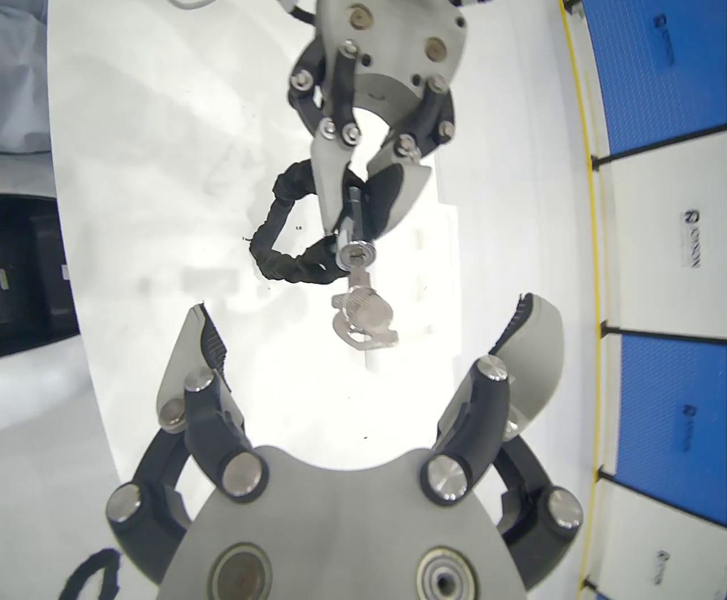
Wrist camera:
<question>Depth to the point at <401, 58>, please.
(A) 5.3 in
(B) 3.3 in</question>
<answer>(A) 5.3 in</answer>
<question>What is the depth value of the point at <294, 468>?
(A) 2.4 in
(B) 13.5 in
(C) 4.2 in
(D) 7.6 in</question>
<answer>(A) 2.4 in</answer>
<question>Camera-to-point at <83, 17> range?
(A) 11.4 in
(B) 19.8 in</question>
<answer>(A) 11.4 in</answer>
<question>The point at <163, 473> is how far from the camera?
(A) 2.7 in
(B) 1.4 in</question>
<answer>(A) 2.7 in</answer>
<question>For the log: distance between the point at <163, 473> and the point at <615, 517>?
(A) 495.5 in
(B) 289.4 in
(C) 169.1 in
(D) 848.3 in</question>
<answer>(C) 169.1 in</answer>
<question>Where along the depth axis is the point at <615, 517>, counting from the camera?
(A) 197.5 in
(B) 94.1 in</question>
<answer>(B) 94.1 in</answer>
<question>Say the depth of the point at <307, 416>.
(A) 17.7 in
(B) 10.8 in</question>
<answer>(A) 17.7 in</answer>
